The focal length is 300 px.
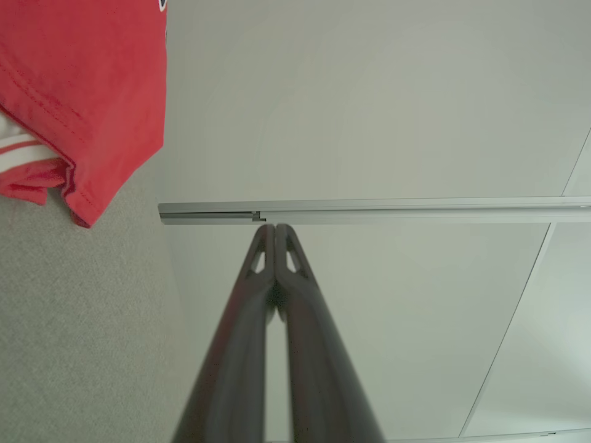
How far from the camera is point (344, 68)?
58.4 centimetres

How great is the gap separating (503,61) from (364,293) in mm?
627

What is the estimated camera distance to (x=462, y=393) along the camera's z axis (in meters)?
1.069

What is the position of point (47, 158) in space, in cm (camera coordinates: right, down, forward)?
(-13.9, -3.5, 15.8)

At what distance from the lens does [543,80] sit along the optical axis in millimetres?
628

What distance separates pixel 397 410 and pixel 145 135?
125.1cm

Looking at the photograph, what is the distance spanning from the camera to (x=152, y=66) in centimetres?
20.2

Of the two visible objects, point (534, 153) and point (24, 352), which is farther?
point (534, 153)

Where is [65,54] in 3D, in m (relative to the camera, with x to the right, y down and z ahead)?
(-0.118, -0.086, 0.143)

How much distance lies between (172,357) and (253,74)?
0.513 meters

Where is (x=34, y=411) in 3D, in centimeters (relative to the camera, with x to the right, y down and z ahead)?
(-16.0, 11.8, 17.3)

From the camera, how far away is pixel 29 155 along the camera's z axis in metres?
0.149

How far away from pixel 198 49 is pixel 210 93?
0.081 metres

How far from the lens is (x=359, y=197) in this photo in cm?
71.7

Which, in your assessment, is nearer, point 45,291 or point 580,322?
point 45,291

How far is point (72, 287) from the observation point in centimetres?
20.8

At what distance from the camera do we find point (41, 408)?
0.586 feet

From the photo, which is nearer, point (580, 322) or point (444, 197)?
point (444, 197)

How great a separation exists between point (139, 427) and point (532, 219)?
92.2 cm

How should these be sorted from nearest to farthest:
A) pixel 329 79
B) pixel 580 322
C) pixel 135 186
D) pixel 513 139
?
pixel 135 186 < pixel 329 79 < pixel 513 139 < pixel 580 322

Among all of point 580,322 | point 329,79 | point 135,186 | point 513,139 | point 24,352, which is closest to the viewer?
point 24,352

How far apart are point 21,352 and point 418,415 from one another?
129.6 centimetres

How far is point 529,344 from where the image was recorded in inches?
37.65
